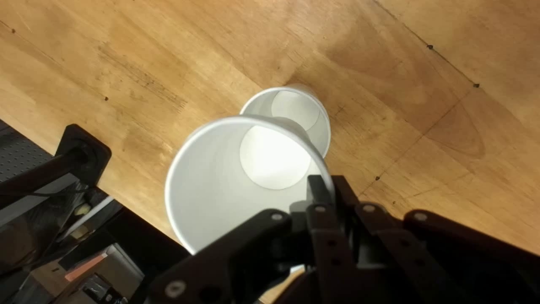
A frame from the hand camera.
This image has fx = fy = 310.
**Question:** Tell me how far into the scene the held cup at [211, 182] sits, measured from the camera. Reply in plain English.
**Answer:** About 21.7 cm from the camera.

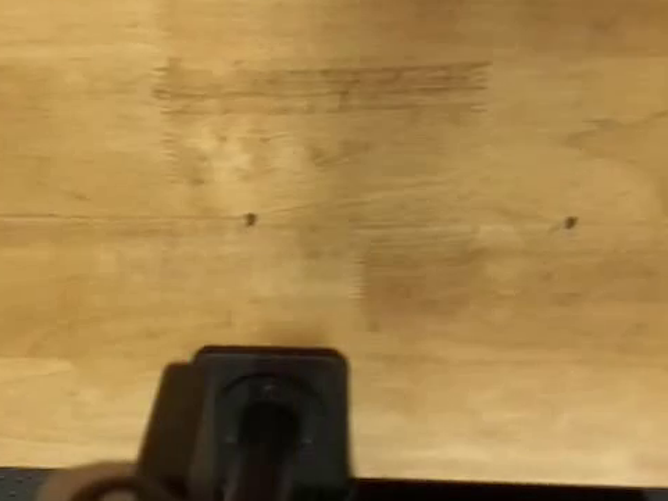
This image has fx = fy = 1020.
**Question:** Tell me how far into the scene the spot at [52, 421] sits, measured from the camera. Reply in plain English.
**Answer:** About 51.6 cm from the camera.

